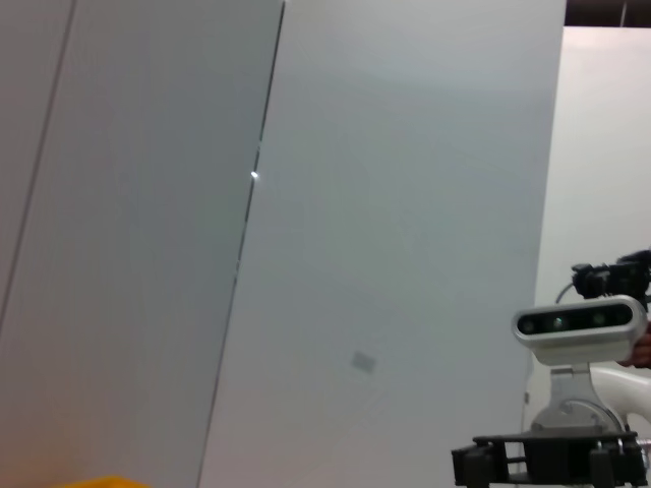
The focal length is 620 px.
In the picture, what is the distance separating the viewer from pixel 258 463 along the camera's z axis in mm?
804

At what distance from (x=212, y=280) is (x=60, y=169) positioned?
0.305 metres

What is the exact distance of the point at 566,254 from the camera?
2.431 meters

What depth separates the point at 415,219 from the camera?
2.651 feet

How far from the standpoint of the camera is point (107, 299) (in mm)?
592

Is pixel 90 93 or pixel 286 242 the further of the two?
pixel 286 242

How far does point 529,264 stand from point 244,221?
380 mm

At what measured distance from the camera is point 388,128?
0.843 m

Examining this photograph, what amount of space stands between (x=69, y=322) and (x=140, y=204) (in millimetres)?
142

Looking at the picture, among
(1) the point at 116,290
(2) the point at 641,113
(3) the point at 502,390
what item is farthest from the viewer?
(2) the point at 641,113

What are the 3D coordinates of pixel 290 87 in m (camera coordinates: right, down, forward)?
(-0.041, -0.229, 0.895)

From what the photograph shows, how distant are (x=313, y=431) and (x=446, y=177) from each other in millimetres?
369

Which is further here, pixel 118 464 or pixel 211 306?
pixel 211 306

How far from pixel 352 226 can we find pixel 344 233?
15 mm

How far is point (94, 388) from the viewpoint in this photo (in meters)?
0.588

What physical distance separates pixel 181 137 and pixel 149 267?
0.151 metres

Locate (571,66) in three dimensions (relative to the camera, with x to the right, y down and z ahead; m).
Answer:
(1.034, -0.740, 2.565)

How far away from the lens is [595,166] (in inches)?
96.54

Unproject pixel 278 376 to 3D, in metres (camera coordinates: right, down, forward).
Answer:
(-0.053, 0.172, 0.818)

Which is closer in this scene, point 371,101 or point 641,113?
point 371,101

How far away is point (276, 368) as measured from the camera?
821 millimetres

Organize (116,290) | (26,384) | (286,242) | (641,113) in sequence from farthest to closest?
1. (641,113)
2. (286,242)
3. (116,290)
4. (26,384)

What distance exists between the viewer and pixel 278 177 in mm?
872
